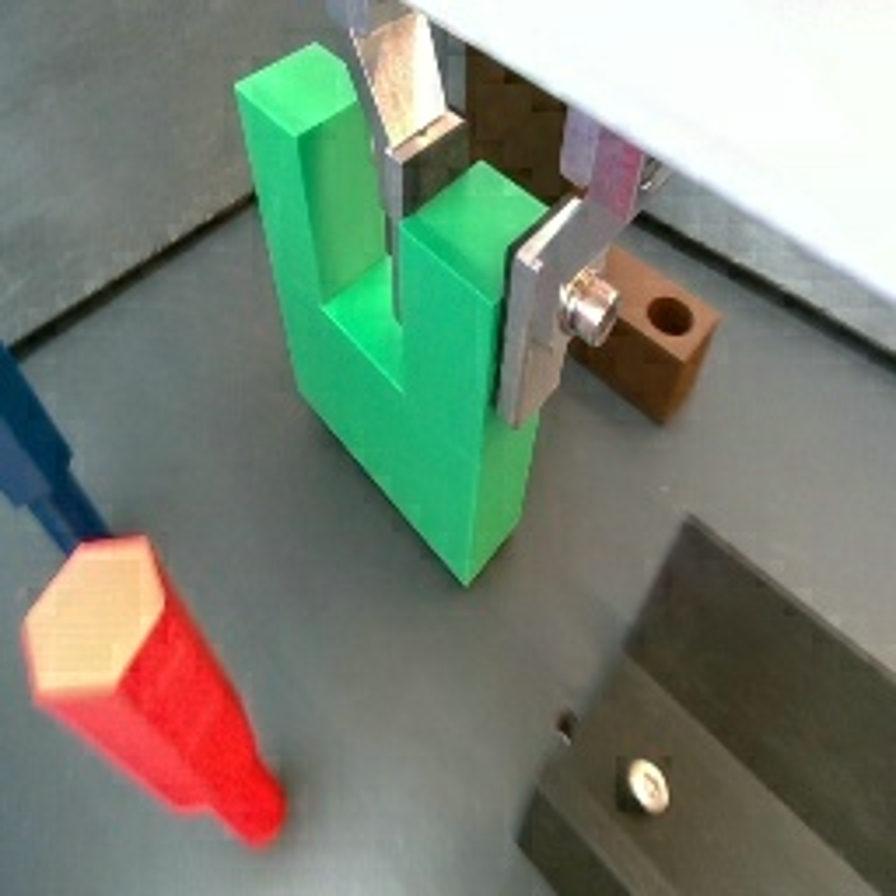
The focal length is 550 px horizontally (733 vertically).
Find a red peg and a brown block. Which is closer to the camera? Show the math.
Red peg: at (113, 652), depth ≈ 8.5 cm
Brown block: at (659, 348), depth ≈ 22.0 cm
Comparison: 8.5 < 22.0
Closer: red peg
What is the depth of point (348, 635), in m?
0.194
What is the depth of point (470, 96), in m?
0.234
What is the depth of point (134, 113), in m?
0.288
